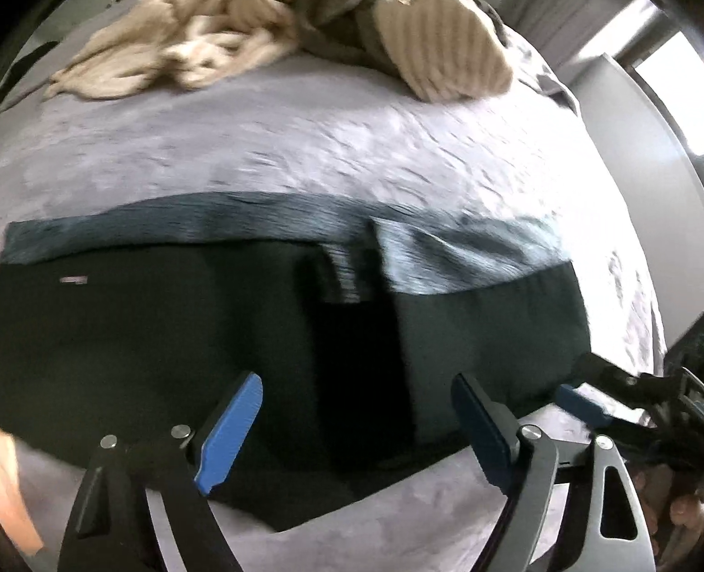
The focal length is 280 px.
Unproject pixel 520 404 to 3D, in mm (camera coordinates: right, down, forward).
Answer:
(128, 88, 169)

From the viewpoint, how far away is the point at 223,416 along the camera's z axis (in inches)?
3.34

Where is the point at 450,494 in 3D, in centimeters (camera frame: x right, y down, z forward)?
(7.1, 15.0, 15.1)

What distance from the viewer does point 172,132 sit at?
18.4cm

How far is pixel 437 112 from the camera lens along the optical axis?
27.6cm

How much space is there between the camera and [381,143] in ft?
0.765

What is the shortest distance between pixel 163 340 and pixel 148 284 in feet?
0.131

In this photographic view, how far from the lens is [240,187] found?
0.618ft

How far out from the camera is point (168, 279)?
15.5 centimetres

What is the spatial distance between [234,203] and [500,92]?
0.341m

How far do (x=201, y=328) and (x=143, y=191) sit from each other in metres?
0.124

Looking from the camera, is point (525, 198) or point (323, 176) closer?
point (323, 176)

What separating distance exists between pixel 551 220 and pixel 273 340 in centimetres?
33.6

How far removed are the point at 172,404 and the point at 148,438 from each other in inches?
1.29

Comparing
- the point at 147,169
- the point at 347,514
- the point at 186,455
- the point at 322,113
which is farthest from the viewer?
the point at 322,113

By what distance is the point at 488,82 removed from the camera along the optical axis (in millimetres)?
238

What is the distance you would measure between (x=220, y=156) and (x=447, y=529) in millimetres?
339

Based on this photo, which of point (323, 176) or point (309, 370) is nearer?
point (309, 370)

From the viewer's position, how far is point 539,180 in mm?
290

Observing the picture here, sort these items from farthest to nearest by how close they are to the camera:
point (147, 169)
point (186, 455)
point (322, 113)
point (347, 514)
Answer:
point (322, 113) → point (147, 169) → point (347, 514) → point (186, 455)

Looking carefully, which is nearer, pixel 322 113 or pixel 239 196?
pixel 239 196

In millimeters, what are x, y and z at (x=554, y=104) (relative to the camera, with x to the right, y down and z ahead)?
(531, -491, 472)

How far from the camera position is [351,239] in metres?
0.190
